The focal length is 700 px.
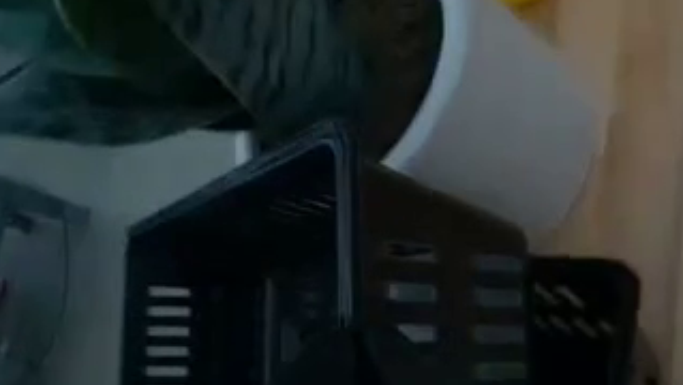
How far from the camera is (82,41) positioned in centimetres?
15.2

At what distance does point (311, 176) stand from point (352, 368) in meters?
0.055

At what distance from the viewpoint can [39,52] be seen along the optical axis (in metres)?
0.162

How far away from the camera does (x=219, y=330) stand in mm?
176

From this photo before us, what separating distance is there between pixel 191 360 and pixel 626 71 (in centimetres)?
16.4

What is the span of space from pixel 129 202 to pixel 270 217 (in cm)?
203.6

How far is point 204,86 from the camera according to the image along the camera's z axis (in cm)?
18.1

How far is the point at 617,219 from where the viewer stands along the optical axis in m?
0.216

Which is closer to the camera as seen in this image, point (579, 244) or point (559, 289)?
point (559, 289)

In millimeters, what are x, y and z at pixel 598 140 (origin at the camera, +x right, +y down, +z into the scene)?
(81, -16, 226)

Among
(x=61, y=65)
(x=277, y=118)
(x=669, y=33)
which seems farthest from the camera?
(x=669, y=33)

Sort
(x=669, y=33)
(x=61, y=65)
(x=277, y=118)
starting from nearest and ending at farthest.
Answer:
(x=61, y=65)
(x=277, y=118)
(x=669, y=33)

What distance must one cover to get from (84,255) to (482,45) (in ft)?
7.196

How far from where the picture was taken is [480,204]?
0.205m

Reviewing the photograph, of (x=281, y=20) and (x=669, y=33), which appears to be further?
(x=669, y=33)

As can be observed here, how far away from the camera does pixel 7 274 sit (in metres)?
2.542

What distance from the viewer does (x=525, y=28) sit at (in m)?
0.203

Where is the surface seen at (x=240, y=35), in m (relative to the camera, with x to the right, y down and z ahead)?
(-0.025, -0.038, 0.172)

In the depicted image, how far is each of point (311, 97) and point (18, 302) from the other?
8.453ft

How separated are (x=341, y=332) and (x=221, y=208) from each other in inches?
2.50

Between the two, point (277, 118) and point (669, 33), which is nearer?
point (277, 118)

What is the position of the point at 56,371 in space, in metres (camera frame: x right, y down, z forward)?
(-0.893, 0.559, 2.083)

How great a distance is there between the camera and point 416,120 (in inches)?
7.24
